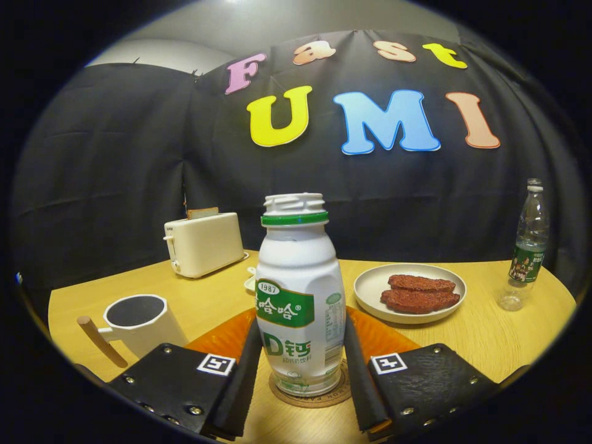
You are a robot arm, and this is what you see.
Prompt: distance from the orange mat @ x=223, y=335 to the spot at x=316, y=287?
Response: 6.5 centimetres

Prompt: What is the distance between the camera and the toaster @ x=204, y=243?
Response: 57.7 centimetres

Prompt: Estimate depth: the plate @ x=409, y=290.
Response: 30.2 centimetres

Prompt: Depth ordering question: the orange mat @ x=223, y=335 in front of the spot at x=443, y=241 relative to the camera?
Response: yes

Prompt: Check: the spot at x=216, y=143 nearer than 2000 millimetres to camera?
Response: yes

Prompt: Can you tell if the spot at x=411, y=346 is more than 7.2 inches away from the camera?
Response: no

